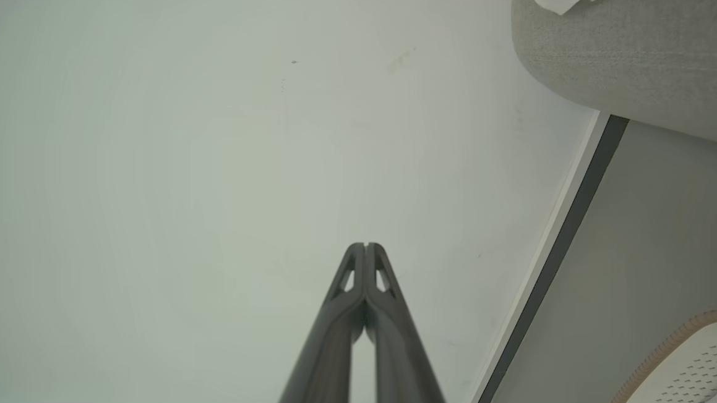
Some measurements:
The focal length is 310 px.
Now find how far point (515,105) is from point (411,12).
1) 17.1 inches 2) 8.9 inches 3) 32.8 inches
2)

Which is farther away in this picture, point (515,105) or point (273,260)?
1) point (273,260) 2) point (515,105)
1)

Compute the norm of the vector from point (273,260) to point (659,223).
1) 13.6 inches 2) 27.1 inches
2)

